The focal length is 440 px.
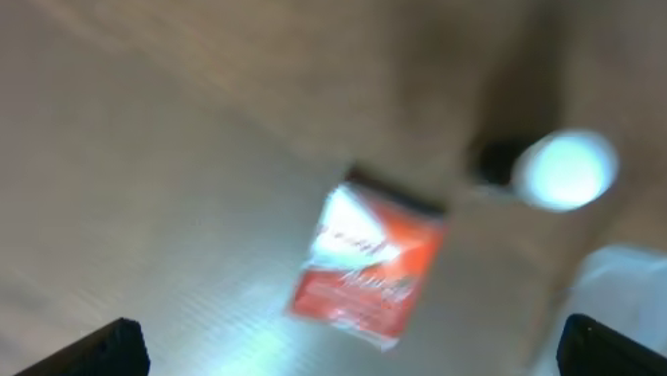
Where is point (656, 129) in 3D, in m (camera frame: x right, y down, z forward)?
(0.205, -0.037, 0.269)

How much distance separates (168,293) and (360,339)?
13.8cm

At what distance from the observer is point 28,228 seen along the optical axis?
31.9 centimetres

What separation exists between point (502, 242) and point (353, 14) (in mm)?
179

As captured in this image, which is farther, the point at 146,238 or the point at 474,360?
the point at 146,238

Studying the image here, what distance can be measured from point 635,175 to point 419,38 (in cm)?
16.3

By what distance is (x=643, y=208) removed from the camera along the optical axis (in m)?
0.272

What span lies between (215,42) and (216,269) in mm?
156

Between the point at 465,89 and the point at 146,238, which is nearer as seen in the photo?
the point at 465,89

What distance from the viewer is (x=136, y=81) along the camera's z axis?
306 mm

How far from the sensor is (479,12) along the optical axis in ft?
0.915

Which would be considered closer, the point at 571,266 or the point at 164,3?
the point at 571,266

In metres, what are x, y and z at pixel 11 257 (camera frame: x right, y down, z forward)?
(-0.236, 0.051, 0.321)

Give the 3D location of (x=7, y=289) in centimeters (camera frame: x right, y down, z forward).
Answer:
(-24.0, 7.5, 32.2)

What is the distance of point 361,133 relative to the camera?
0.950 feet

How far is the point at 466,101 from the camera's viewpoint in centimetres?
28.1

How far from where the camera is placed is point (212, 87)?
0.984ft

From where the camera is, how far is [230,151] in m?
0.300

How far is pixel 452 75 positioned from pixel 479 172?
0.214 ft

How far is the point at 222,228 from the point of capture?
0.303 meters

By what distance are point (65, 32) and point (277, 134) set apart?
0.560 feet
